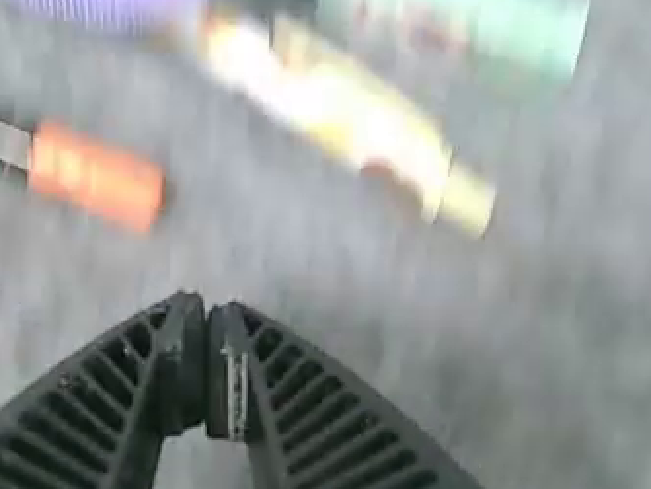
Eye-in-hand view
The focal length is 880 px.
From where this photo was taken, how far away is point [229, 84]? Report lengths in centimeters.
19.5
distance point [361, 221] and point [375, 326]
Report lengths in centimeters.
2.3
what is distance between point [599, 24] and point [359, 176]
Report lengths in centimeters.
7.8
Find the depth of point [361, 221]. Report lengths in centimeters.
19.1
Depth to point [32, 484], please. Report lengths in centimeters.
9.3
